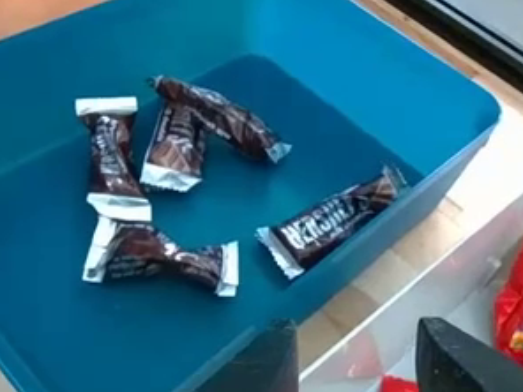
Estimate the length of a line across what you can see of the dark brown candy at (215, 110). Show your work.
Actual span ≈ 7.5 cm
Endpoints: (167, 77), (282, 157)
Span in the image = √((282 − 167)² + (157 − 77)²) = 140 px
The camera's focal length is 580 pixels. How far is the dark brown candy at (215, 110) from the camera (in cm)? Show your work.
Depth = focal length × actual span ÷ span in the image = 580 × 7.5 ÷ 140 = 31.1 cm
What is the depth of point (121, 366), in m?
0.252
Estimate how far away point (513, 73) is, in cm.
41.4
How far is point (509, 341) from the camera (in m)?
0.270
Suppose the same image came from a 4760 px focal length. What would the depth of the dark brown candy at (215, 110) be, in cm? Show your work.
Depth = focal length × actual span ÷ span in the image = 4760 × 7.5 ÷ 140 = 255.0 cm
